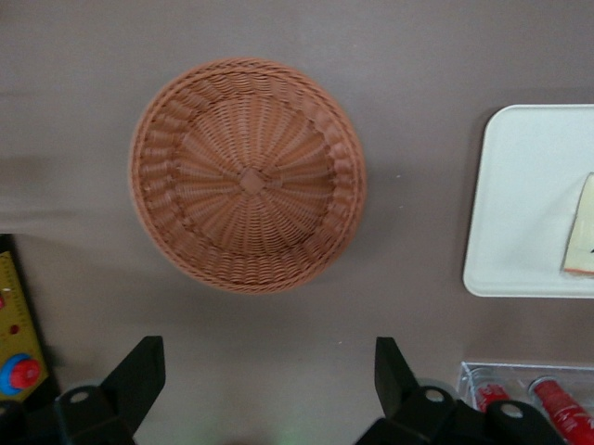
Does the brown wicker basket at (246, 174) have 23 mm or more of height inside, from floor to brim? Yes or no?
Yes
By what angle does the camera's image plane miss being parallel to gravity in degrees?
72
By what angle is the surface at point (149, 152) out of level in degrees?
57
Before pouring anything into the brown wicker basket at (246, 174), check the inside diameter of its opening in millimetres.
273
